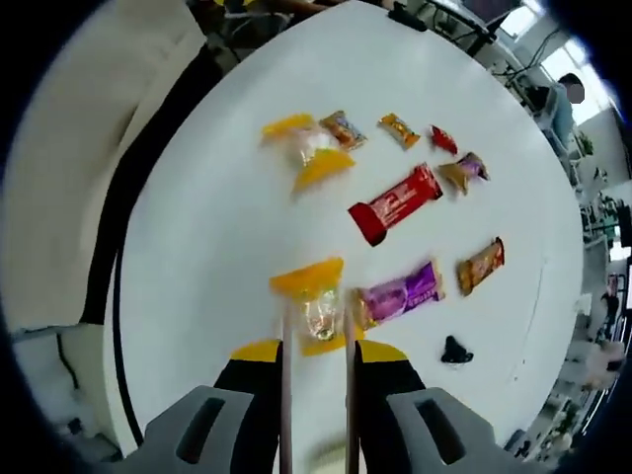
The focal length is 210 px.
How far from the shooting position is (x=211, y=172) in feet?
0.52

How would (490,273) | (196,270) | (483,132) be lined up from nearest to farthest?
(196,270) < (490,273) < (483,132)

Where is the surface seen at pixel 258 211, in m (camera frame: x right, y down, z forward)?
(-0.049, -0.026, 0.161)

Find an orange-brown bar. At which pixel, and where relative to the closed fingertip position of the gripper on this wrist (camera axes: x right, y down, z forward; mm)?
(480, 265), offset (156, -34, 43)

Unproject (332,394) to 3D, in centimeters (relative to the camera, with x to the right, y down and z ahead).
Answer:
(1.1, 13.4, 15.3)

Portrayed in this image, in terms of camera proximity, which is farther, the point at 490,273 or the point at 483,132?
the point at 483,132

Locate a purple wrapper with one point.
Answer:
[401, 293]

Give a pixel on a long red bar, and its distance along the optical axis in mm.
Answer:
(395,201), 163 mm

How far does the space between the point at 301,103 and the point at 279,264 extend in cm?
16.1

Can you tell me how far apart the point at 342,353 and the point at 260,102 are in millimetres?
250

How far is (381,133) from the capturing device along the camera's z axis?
18.4 centimetres

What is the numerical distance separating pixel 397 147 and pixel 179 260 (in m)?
0.23

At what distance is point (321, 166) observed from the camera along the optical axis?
6.01 inches

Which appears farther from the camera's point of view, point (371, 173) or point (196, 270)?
point (371, 173)

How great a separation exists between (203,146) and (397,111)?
0.21m

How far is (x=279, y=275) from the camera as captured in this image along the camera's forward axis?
0.16m

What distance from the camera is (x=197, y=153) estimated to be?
159 mm

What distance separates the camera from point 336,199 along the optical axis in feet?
0.56

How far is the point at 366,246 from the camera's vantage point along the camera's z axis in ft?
0.56

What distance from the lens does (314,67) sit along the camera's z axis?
187 millimetres
